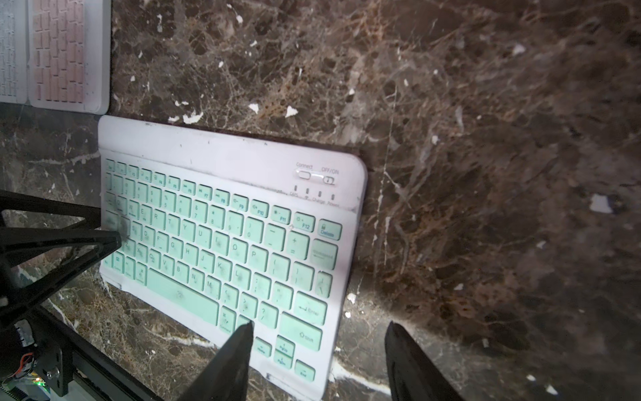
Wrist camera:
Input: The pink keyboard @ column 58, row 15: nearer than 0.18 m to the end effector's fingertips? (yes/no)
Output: No
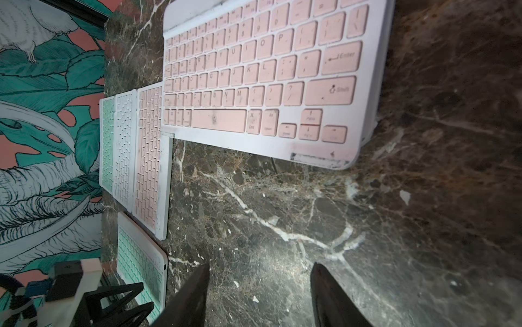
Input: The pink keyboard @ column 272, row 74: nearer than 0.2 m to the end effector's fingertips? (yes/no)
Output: Yes
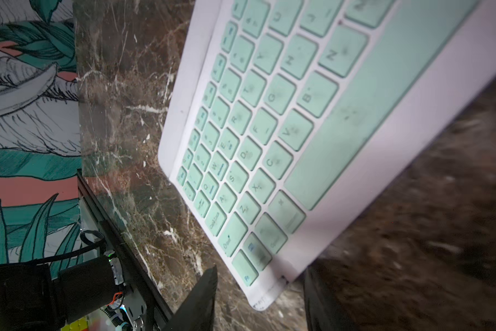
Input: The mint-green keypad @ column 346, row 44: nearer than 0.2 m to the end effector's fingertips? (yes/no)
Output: Yes
